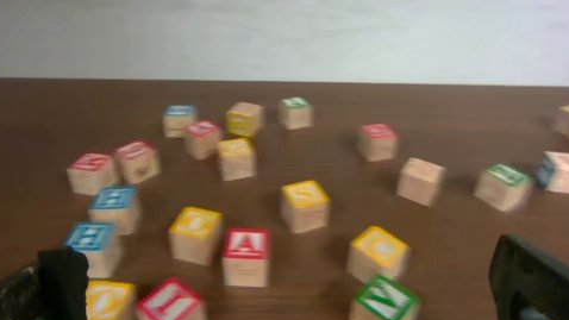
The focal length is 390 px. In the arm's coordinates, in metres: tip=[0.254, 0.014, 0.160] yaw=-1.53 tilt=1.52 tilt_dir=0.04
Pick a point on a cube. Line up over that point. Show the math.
Cube: pixel (247, 251)
Spot straight below the gripper: below the image
Offset right in the image ≈ -0.018 m
Offset up in the image ≈ 0.136 m
Image right, in the arm's axes = (cos(yaw), sin(yaw)) = (cos(-1.53), sin(-1.53)) = (0.041, -0.999)
Image up, in the arm's axes = (-sin(yaw), cos(yaw)) = (0.999, 0.041)
Move = offset right × image right + offset up × image up = -0.018 × (0.041, -0.999) + 0.136 × (0.999, 0.041) = (0.135, 0.024) m
Goal = tip + move = (0.254, 0.014) + (0.135, 0.024) = (0.389, 0.038) m
Length of the move = √(0.135² + 0.024²) = 0.137 m
Lined up before the move (within 0.02 m)? 0.137 ≥ 0.02, so no
